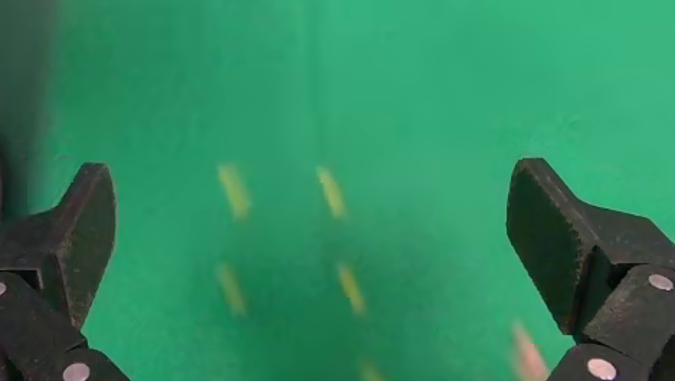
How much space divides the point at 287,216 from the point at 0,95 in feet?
0.651

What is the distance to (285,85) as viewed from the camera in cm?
39.6

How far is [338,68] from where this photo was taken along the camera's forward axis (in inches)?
15.86

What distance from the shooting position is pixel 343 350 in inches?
14.76

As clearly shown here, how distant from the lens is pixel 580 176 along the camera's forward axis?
0.412 m

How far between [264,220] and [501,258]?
14.6 cm

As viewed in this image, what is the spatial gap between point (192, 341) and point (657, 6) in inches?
14.78

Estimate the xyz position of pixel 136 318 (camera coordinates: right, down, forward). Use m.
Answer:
(-0.118, 0.075, 0.363)

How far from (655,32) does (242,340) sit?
33.7cm

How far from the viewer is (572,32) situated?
428mm

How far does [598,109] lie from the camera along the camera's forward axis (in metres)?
0.421

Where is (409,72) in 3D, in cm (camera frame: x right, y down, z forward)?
(4.5, -7.7, 40.8)

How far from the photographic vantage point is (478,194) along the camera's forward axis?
40.1cm

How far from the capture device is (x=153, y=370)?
0.360 meters

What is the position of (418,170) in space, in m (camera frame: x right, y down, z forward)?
(0.049, -0.013, 0.398)

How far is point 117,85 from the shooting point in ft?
1.263

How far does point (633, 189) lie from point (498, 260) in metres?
0.101

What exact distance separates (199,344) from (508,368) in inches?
7.12
